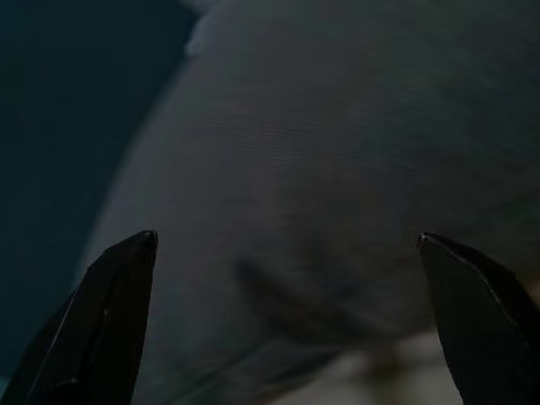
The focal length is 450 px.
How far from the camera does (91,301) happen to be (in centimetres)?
8.1

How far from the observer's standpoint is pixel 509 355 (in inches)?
3.15

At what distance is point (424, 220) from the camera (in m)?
0.128

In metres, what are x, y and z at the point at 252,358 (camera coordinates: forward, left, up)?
(0.178, 0.007, -0.062)

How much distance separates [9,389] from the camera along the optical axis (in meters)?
0.070

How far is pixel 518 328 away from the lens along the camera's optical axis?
0.259ft

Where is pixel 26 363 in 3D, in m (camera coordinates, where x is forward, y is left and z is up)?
(0.073, 0.040, -0.027)

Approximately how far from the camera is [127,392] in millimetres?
88

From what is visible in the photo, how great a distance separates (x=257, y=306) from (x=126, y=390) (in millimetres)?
85

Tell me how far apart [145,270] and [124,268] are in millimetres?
13

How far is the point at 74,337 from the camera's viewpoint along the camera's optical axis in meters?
0.074

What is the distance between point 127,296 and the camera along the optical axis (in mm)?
91

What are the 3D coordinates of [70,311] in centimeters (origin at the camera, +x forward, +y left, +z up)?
(8.0, 3.6, -2.0)

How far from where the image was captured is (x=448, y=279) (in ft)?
0.341

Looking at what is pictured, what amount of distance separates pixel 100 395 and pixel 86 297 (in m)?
0.018
